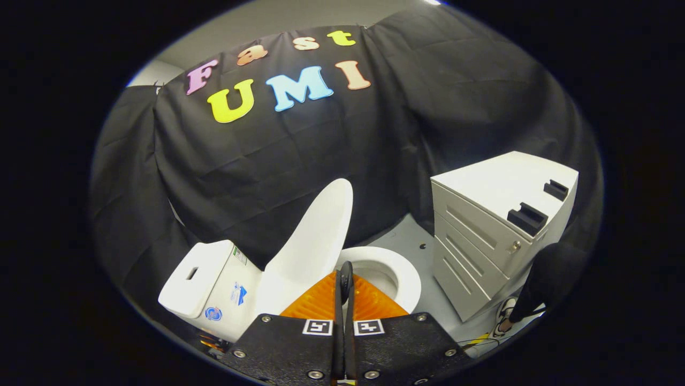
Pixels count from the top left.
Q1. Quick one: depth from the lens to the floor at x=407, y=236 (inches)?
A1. Its depth is about 41.4 inches.

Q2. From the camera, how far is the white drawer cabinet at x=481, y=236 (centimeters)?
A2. Looks like 29.1 centimeters.

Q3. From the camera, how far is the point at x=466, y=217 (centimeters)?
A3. Around 34.2 centimeters.

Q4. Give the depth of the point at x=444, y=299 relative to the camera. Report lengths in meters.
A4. It's 0.531 meters away.

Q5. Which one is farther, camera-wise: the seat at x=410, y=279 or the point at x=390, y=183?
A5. My answer is the point at x=390, y=183.

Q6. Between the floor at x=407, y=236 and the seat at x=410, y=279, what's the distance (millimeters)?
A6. Somewhere around 760 millimeters.

